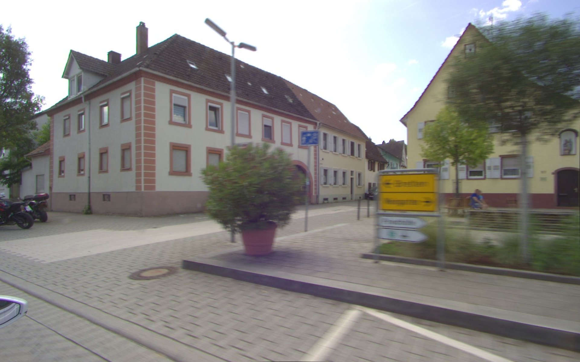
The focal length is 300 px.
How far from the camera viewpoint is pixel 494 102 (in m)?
5.15

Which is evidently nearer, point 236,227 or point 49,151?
point 236,227

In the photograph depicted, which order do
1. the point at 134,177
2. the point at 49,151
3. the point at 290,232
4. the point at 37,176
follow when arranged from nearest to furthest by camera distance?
the point at 290,232
the point at 134,177
the point at 49,151
the point at 37,176

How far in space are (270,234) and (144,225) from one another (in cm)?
821

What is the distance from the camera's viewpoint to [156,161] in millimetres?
15475

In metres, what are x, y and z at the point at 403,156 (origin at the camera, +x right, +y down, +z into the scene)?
(25.99, -6.75, 68.17)

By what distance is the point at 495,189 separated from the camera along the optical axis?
2045 centimetres

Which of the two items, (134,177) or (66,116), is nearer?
(134,177)

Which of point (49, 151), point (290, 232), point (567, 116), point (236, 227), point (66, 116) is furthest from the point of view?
point (49, 151)

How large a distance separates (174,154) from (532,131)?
15452mm

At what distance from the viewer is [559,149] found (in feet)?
61.4

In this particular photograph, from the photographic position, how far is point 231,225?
5.35 metres

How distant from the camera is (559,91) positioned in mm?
4024

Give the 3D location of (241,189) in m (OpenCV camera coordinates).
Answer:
(-0.83, 0.05, 5.09)

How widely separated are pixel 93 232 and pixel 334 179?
21924 mm

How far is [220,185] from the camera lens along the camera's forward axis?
555 cm

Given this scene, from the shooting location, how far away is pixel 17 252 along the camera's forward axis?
718 centimetres

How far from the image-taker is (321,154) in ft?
86.6

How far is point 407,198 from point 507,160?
20.3 meters

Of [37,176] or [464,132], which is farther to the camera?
[37,176]

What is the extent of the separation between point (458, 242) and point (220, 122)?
1595cm

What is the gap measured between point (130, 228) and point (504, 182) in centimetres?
2255

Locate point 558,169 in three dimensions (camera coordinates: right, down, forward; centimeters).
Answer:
(1694, -102, 1872)
